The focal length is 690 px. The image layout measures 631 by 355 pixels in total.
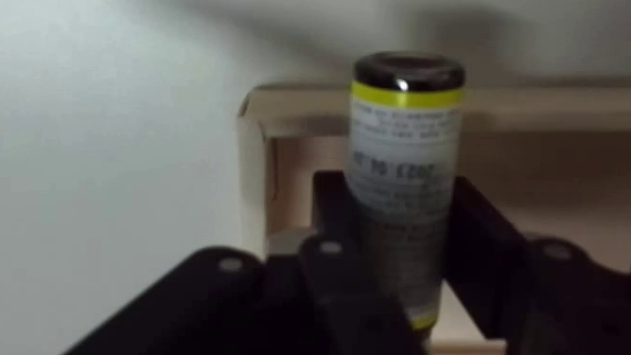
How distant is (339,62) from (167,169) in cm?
6.0

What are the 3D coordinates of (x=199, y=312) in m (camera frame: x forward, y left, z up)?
(0.107, 0.018, -0.021)

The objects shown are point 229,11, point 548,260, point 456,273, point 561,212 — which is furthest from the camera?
point 561,212

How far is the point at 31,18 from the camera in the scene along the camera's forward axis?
187 mm

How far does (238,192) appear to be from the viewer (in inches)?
8.23

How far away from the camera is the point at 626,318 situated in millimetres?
104

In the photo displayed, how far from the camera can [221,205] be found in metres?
0.211

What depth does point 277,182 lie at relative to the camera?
204mm

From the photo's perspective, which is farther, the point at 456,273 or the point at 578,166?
the point at 578,166

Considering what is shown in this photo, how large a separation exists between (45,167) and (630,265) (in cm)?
18.0

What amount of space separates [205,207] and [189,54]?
0.156ft

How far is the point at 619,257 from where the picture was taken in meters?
0.219

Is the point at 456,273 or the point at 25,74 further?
the point at 25,74

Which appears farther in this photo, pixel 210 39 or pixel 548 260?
pixel 210 39

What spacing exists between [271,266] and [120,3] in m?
0.097

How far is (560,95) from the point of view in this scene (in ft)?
0.633

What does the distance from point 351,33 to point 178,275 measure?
0.328ft

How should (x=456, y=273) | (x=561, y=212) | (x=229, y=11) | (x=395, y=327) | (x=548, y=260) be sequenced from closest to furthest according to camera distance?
1. (x=395, y=327)
2. (x=548, y=260)
3. (x=456, y=273)
4. (x=229, y=11)
5. (x=561, y=212)

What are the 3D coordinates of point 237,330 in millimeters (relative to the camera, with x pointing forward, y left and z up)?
(118, 13, -26)

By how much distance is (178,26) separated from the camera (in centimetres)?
19.0

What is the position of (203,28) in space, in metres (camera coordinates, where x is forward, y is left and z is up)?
(0.190, 0.031, 0.041)

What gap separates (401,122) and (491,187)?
0.072 meters

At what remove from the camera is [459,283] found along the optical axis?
161 mm
